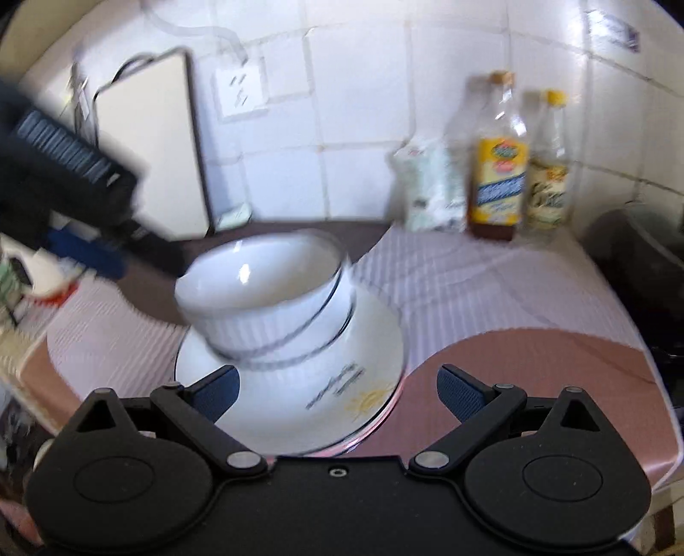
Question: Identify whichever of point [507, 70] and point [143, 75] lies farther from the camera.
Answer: point [143, 75]

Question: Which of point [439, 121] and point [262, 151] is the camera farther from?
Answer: point [262, 151]

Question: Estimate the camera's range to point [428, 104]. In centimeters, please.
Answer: 40.0

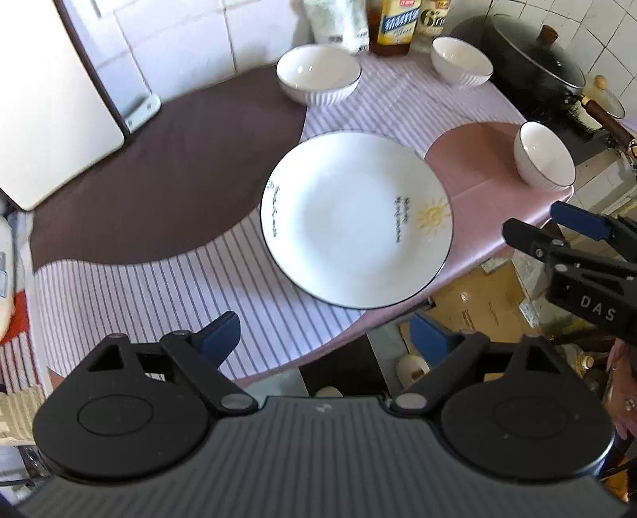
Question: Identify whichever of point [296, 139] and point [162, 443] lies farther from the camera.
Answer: point [296, 139]

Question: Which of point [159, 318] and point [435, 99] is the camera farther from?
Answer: point [435, 99]

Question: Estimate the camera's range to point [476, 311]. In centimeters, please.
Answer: 105.5

